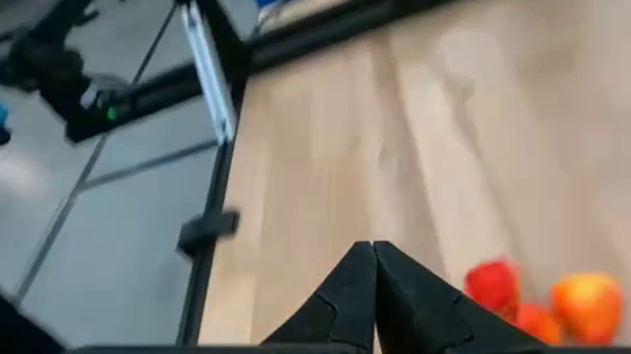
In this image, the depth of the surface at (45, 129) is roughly 120.1 in.
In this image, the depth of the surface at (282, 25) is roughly 21.8 in.
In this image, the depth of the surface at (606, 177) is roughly 10.4 in.
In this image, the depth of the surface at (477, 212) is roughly 11.3 in.
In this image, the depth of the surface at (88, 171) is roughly 94.4 in.
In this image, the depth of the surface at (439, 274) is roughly 10.5 in.
